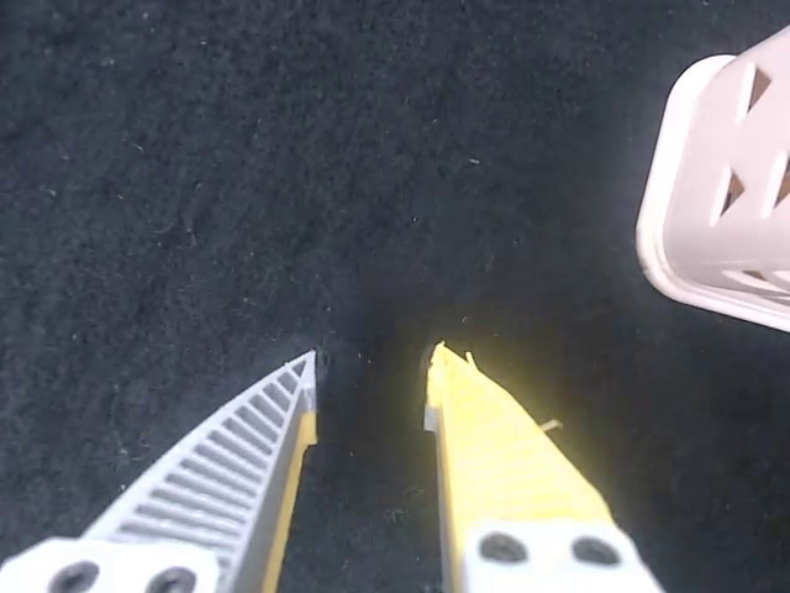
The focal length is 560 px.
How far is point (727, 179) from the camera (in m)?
0.134
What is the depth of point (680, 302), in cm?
16.2
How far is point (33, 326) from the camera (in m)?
0.138
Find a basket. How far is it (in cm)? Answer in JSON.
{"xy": [716, 185], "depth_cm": 13.8}
